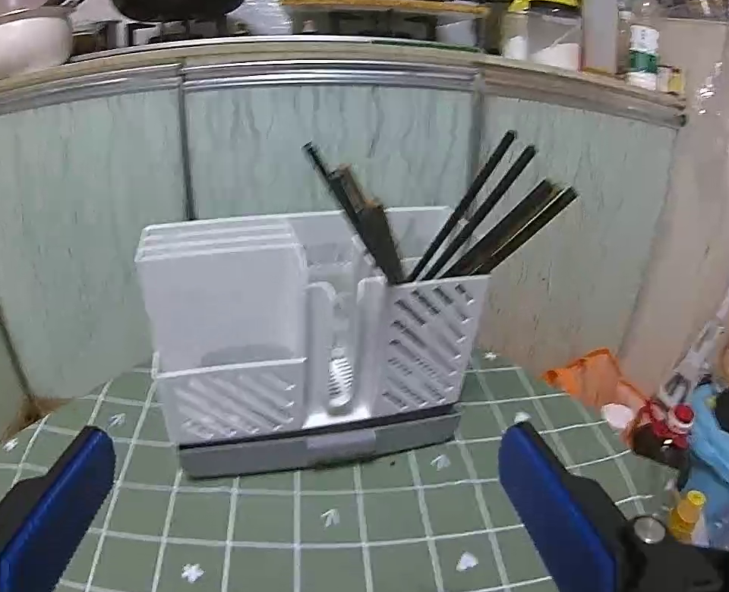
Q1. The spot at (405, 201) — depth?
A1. 73.9 centimeters

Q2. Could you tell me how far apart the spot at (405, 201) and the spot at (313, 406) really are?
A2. 47.0 centimeters

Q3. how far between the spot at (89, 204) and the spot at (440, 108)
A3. 58.6 centimeters

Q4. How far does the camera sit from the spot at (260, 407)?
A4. 32.4 centimeters

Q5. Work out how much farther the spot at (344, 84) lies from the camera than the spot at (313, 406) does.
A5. 29.3 centimeters

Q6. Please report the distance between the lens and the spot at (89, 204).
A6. 66.8 centimeters

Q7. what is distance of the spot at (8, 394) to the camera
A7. 76.7 centimeters

